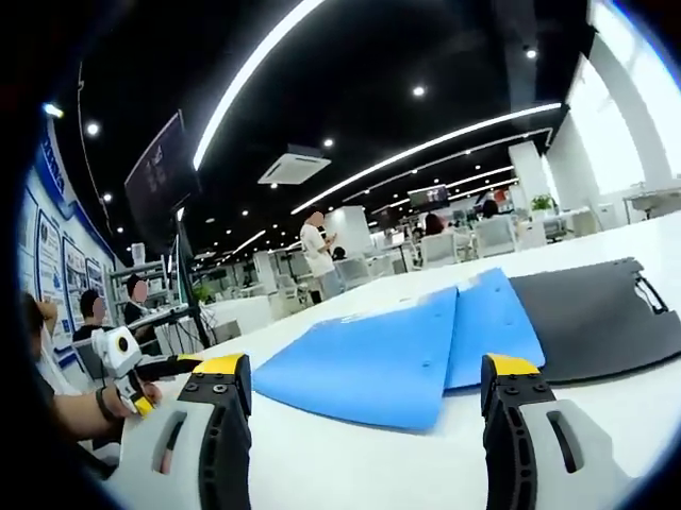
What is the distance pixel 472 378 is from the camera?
0.559ft

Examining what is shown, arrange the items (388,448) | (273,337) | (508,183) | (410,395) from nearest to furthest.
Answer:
(388,448) < (410,395) < (273,337) < (508,183)

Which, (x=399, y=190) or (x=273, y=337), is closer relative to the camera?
(x=273, y=337)

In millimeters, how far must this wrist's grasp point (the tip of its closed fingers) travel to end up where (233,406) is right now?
90

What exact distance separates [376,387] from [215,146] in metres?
3.281

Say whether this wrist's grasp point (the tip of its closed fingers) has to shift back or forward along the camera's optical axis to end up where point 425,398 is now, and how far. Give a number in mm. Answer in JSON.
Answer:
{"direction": "forward", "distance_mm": 37}

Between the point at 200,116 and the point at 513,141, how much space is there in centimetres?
633.5

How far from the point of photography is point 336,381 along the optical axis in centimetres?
24.1

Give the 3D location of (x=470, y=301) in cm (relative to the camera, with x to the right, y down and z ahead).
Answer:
(15.7, 6.3, 29.8)

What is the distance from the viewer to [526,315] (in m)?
0.205

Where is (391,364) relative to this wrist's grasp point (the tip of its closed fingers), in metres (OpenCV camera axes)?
(0.020, 0.066, 0.106)

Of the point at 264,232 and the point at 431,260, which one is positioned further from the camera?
the point at 264,232

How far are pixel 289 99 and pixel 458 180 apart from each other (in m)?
4.543

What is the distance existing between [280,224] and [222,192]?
163.8cm

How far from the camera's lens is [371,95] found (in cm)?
236.0

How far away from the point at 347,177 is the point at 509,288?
466.6cm

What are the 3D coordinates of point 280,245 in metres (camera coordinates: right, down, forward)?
(-1.863, -0.271, 4.851)

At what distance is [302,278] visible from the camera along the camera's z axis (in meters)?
4.697

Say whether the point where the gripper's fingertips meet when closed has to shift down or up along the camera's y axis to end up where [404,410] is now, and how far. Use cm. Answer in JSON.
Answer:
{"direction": "down", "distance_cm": 7.9}

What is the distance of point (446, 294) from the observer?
0.320 m

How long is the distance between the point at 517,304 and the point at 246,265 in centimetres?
538.6

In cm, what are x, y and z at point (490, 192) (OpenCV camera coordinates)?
(321.6, -165.2, 489.5)

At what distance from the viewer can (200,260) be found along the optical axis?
4.445 metres

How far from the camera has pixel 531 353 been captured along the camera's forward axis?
0.155 m

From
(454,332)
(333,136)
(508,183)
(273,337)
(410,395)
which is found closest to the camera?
(410,395)

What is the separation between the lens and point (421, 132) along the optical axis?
11.601 feet
